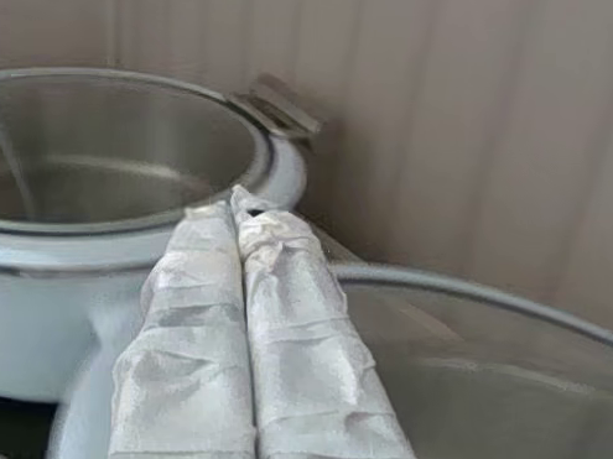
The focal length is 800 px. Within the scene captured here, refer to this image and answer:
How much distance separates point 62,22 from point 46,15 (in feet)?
0.076

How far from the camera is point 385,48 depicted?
24.63 inches

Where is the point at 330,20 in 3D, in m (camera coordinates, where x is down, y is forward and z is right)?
(-0.172, 0.673, 0.016)

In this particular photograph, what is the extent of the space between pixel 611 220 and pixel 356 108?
23.4 centimetres

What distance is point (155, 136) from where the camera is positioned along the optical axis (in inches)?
27.16

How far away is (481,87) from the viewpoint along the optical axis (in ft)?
1.842

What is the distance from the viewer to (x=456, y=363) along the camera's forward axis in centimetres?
41.8

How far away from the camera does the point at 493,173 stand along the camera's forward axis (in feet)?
1.850

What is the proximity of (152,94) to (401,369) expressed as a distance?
0.390 meters

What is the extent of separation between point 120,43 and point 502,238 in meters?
0.615

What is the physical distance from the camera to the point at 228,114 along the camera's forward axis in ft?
2.144

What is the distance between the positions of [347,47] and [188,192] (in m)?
0.172

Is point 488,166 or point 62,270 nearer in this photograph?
point 62,270

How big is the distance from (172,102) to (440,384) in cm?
38.0

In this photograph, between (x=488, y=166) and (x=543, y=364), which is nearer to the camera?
(x=543, y=364)

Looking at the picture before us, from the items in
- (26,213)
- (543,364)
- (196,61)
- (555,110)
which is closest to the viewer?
(543,364)

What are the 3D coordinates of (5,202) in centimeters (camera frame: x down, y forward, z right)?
(-2.4, 65.5, -25.9)

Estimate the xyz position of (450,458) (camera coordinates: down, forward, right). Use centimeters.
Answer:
(12.1, 43.3, 7.4)

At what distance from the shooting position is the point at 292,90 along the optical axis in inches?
28.73

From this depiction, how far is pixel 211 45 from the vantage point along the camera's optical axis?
2.714 feet

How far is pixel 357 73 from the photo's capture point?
656 millimetres

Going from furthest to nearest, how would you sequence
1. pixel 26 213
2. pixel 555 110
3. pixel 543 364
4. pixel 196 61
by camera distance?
pixel 196 61 > pixel 26 213 > pixel 555 110 > pixel 543 364
